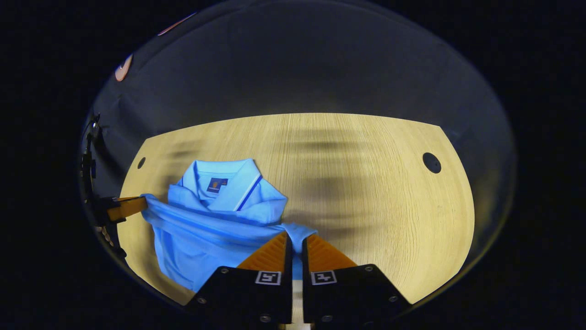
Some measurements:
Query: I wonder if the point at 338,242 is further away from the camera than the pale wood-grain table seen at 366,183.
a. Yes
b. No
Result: b. No
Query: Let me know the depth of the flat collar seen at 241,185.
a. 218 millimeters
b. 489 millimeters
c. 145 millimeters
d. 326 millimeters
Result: a. 218 millimeters
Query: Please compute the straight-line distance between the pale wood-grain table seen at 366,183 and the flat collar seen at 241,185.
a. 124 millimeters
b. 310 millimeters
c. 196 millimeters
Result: c. 196 millimeters
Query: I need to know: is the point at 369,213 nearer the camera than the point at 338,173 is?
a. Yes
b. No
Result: a. Yes
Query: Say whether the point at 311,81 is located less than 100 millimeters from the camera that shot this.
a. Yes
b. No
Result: b. No
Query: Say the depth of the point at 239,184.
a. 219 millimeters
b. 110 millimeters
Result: a. 219 millimeters
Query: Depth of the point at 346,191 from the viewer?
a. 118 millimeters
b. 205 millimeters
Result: b. 205 millimeters
